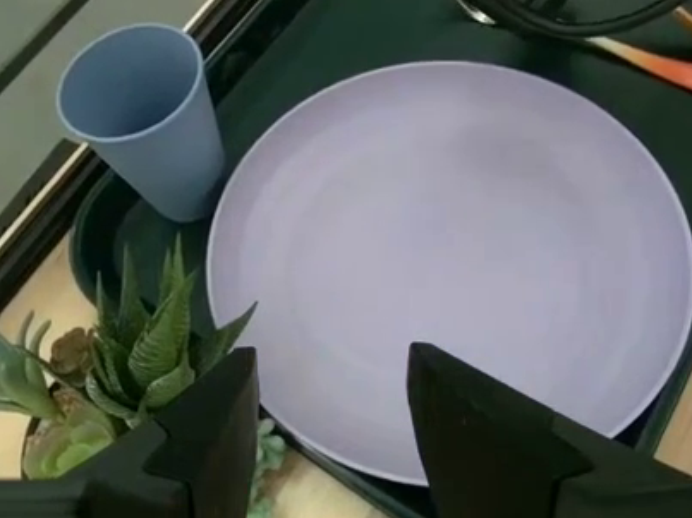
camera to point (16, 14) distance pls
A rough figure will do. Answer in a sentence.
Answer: Point (16, 14) sits about 191 centimeters away.
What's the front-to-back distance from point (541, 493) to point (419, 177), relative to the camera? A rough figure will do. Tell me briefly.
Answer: Just about 30 centimeters.
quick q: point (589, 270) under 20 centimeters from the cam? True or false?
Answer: False
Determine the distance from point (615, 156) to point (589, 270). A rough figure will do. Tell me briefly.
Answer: About 7 centimeters apart.
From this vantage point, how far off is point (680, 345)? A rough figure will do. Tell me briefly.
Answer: 27 centimeters from the camera.
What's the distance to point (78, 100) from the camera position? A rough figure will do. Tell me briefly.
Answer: Around 30 centimeters.
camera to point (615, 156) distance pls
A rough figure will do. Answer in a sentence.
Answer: It's roughly 33 centimeters from the lens.
